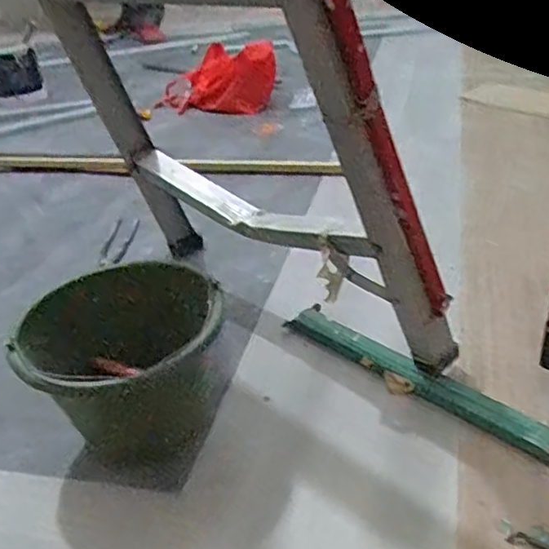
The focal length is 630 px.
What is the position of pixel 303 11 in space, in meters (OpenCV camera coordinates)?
(0.025, -0.227, 0.546)

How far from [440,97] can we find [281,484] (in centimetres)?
137.8

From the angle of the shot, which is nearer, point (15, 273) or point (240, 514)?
point (240, 514)

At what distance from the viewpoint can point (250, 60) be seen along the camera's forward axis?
5.906 feet

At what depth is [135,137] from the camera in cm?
103.3

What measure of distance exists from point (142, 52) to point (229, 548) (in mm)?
2220

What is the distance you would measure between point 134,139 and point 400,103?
96.6 cm

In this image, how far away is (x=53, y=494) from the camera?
2.437ft

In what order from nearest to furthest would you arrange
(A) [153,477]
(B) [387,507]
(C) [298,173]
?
(B) [387,507], (A) [153,477], (C) [298,173]

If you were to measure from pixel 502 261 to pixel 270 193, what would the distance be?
19.07 inches

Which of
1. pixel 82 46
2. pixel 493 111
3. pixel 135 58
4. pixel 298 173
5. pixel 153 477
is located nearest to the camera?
pixel 153 477

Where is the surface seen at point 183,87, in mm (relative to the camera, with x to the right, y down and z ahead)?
(-283, -578, 1961)

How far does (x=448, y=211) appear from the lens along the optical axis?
1283mm

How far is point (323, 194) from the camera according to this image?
1.327m

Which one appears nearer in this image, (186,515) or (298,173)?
(186,515)

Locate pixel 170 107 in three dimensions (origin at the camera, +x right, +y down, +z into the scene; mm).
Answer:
(-328, -525, 1988)

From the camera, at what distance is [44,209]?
1.546 meters

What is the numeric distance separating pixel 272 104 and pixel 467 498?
1.455 metres

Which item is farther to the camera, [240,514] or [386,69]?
[386,69]

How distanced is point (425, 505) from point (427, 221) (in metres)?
0.661

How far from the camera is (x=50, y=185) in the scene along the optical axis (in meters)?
1.584

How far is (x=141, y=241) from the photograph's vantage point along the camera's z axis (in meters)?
1.228

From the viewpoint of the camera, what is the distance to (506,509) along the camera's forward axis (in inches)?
25.59
